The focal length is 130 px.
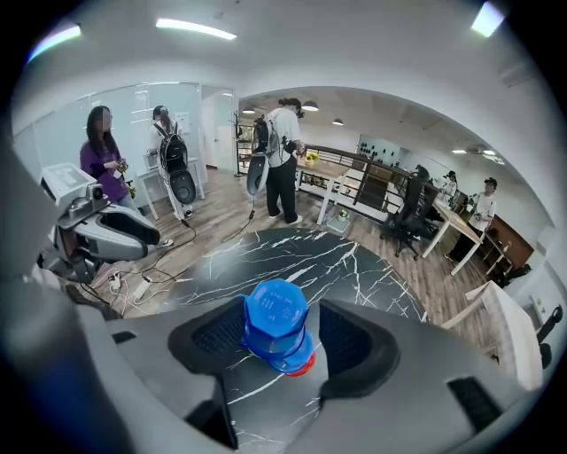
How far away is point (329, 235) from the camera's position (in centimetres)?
54.6

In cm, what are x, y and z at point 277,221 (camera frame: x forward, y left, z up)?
(188.9, 7.3, 16.3)

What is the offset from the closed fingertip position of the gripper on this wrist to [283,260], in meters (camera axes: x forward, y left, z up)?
(0.317, -0.008, -0.035)

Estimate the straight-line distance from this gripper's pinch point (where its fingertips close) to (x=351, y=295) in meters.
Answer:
0.330

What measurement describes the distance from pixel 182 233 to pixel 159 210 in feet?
3.467

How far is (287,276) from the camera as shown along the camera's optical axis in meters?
0.377

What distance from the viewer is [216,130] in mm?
2830

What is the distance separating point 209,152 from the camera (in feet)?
11.077

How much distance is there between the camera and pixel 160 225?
156.7 centimetres

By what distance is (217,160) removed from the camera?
343.1 centimetres

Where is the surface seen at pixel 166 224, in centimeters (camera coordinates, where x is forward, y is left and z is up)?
(160.0, 169.5, 11.8)

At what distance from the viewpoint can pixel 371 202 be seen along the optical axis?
2341 mm

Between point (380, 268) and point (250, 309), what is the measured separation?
0.511m

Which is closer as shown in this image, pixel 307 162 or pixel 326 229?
pixel 307 162

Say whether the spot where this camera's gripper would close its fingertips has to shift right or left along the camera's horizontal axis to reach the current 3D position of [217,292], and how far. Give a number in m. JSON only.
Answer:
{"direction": "left", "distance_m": 0.165}

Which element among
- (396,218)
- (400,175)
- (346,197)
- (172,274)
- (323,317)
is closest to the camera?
(323,317)

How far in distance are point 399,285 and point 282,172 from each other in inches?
53.67

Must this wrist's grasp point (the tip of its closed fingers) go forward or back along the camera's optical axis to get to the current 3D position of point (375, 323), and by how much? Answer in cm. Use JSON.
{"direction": "back", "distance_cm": 5.9}

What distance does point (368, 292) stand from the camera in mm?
343

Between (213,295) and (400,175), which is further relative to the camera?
(400,175)

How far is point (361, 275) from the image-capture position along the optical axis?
39.3 centimetres

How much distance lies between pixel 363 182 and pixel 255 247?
2482 millimetres

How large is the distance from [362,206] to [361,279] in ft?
8.097

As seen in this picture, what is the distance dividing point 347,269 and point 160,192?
3438mm

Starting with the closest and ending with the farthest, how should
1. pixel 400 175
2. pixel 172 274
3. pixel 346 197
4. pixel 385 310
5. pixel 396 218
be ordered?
1. pixel 385 310
2. pixel 172 274
3. pixel 396 218
4. pixel 400 175
5. pixel 346 197

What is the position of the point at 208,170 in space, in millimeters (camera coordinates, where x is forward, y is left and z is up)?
(3716, 2358, 1975)
